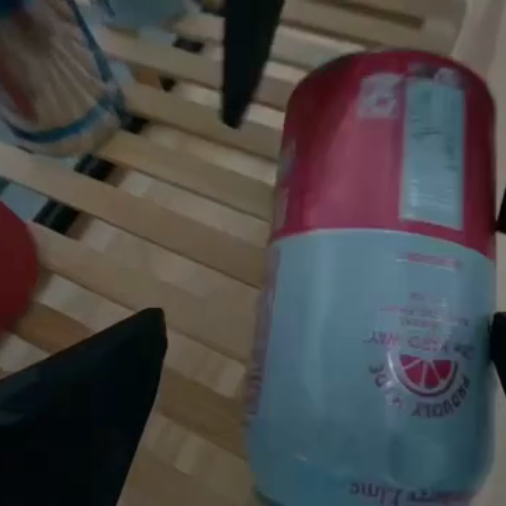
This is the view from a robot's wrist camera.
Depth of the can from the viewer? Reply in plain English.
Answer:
The distance from the camera to the can is 99 mm.
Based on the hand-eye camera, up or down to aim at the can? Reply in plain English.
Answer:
Going by the hand-eye camera, the hand must shift toward the can up.
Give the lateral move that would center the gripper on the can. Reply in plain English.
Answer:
Centering the tool tip on the can calls for a sideways translation of 9 mm right.
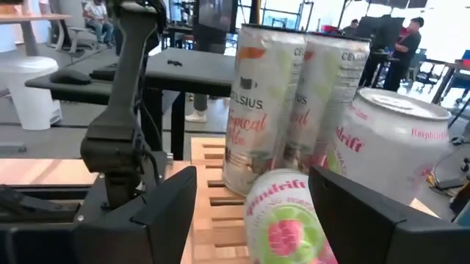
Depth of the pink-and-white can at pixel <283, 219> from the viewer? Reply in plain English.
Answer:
The distance from the camera to the pink-and-white can at pixel <283, 219> is 132 mm.
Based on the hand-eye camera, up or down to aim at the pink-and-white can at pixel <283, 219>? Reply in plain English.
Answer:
Going by the hand-eye camera, the hand must shift toward the pink-and-white can at pixel <283, 219> down.
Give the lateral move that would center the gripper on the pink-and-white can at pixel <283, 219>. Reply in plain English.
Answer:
Centering the tool tip on the pink-and-white can at pixel <283, 219> calls for a sideways translation of 17 mm right.
